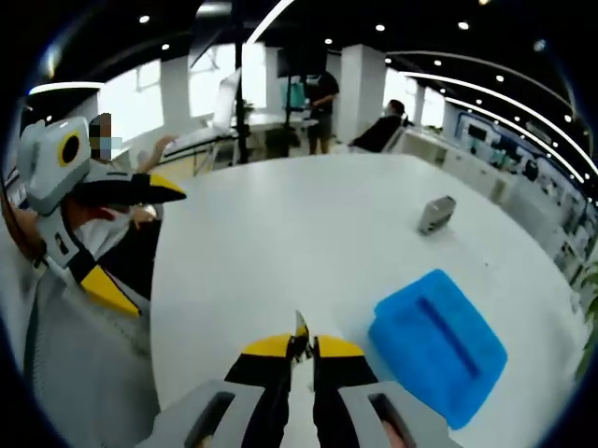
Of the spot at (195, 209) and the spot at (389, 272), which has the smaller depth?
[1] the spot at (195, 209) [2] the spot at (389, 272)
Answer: [2] the spot at (389, 272)
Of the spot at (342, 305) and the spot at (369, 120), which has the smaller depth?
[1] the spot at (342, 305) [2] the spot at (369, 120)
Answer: [1] the spot at (342, 305)
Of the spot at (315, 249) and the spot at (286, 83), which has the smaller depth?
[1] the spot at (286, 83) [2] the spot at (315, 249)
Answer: [2] the spot at (315, 249)
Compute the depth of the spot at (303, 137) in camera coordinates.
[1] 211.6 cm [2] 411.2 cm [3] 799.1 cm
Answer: [1] 211.6 cm
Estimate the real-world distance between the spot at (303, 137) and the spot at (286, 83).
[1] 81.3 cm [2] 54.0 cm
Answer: [1] 81.3 cm
